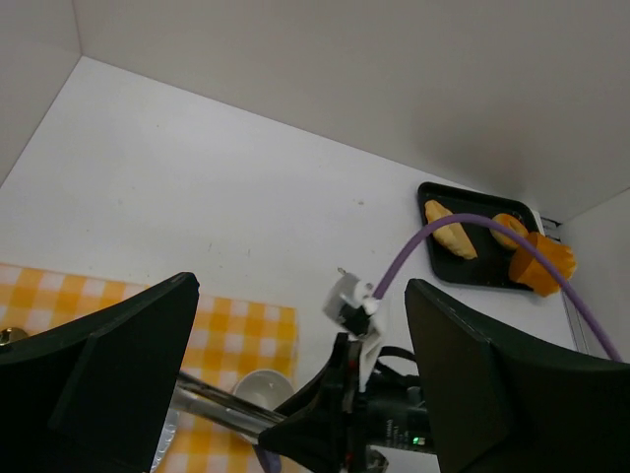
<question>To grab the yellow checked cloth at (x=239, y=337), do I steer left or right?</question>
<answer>left</answer>
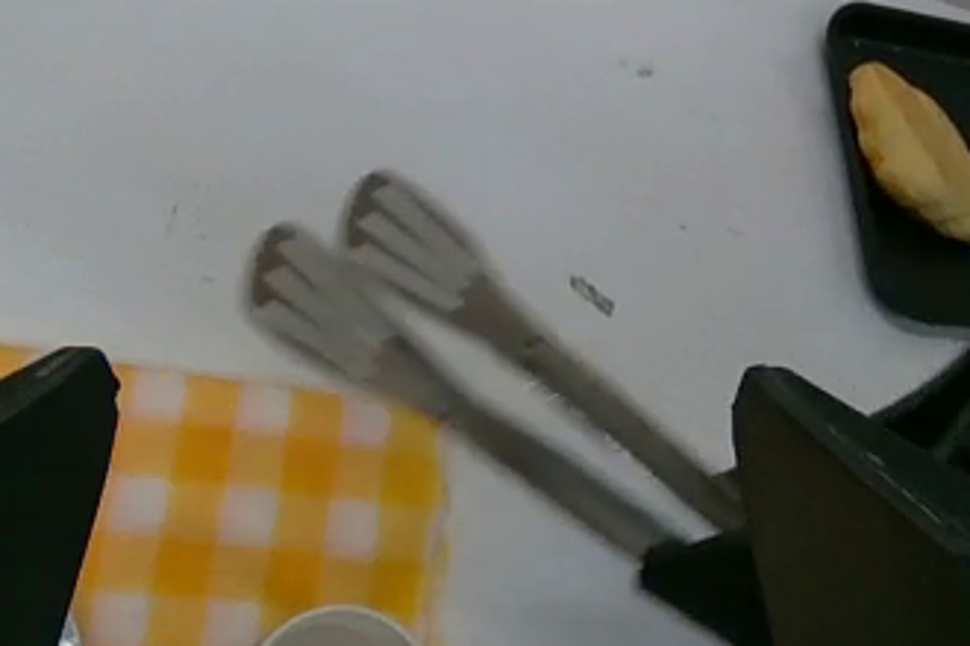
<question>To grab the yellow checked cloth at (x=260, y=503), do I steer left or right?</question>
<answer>left</answer>
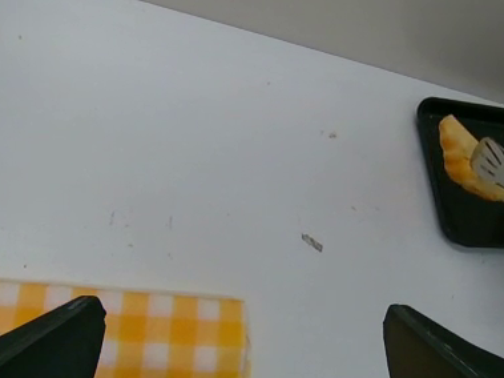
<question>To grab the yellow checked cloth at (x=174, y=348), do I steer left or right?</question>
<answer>left</answer>
